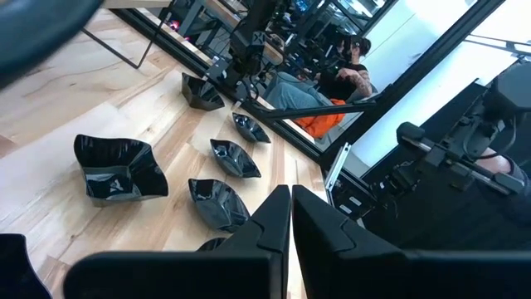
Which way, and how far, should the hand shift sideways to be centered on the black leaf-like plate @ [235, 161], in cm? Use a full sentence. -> The left/right displacement of the black leaf-like plate @ [235, 161] relative to the tool tip is 6.8 cm to the left.
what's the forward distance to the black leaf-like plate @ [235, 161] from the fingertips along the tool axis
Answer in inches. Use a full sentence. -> In the gripper's forward direction, the gap from the tips to the black leaf-like plate @ [235, 161] measures 13.6 in.
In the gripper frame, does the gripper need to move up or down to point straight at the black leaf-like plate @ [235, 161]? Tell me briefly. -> It's down.
